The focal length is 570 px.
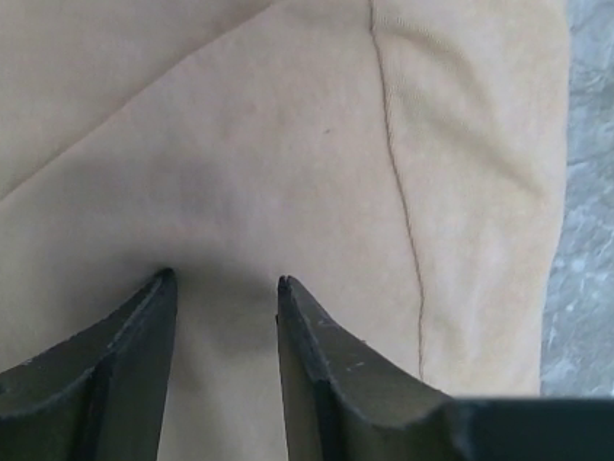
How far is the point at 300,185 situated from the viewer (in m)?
0.160

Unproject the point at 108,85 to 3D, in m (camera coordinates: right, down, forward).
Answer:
(-0.048, -0.035, 0.133)

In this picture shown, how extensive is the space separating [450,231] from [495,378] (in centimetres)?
6.2

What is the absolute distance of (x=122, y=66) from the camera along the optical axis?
0.437 ft

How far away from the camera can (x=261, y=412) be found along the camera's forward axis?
17.0 centimetres

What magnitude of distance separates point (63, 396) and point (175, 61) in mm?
96

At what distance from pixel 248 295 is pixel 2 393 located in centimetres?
9.4

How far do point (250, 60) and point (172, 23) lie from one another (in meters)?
0.023

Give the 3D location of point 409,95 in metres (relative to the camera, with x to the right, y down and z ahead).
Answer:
(0.030, -0.040, 0.171)

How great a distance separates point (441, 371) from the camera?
198 mm

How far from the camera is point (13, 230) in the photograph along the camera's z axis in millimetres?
128

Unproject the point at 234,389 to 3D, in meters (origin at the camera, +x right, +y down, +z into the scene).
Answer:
(-0.021, 0.046, 0.164)

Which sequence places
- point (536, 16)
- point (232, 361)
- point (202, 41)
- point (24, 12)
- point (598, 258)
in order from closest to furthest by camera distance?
point (24, 12) → point (202, 41) → point (232, 361) → point (536, 16) → point (598, 258)

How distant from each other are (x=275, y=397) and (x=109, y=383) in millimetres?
95

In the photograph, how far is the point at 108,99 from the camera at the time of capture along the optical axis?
134 mm

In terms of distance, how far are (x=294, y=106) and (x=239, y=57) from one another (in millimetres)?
20

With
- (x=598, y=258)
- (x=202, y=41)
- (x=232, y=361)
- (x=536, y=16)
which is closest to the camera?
(x=202, y=41)

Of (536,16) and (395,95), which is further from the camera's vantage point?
(536,16)

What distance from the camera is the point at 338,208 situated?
166 millimetres

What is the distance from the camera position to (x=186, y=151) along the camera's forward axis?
0.471ft

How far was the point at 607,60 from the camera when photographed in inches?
9.25

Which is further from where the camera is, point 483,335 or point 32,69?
point 483,335

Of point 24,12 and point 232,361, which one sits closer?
point 24,12
